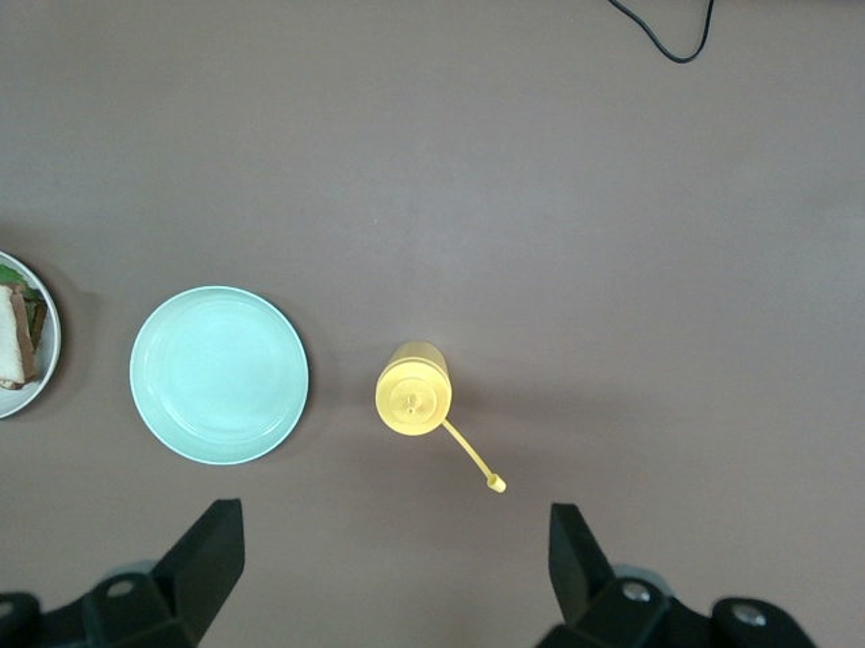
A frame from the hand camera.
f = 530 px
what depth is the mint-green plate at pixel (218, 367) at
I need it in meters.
0.589m
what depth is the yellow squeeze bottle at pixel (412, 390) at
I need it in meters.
0.420m
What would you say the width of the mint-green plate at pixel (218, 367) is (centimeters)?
19.6cm
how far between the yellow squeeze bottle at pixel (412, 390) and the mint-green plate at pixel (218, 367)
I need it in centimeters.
28.3cm
